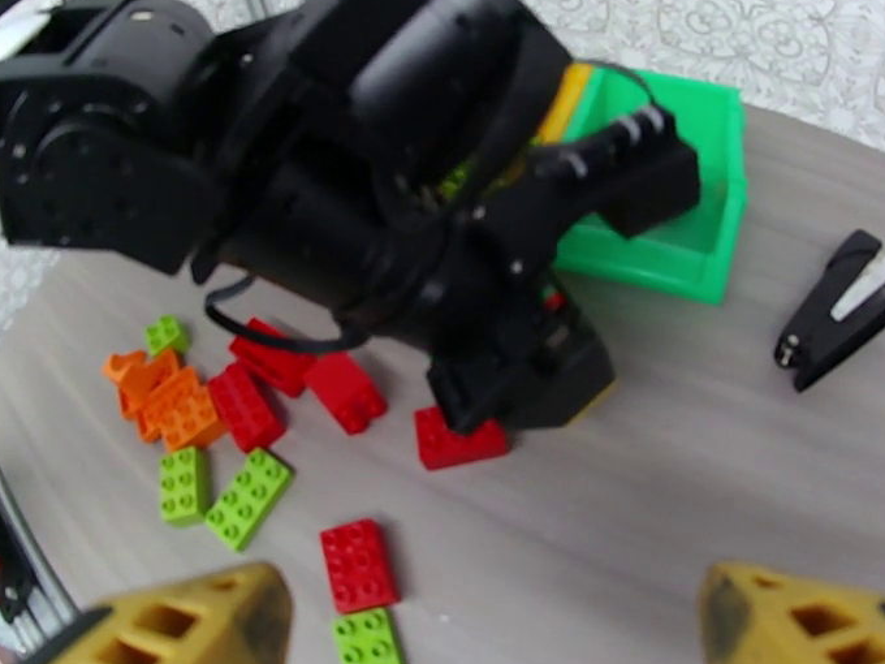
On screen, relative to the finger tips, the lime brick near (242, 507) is higher.
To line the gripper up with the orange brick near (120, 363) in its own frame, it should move 0.29 m left and 0.09 m down.
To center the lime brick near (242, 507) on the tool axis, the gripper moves 0.16 m left and 0.15 m down.
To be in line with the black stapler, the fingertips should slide 0.24 m right.
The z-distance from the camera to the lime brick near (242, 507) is 0.29 m.
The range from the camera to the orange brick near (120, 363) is 0.34 m.
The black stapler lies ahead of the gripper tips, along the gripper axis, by 0.22 m.
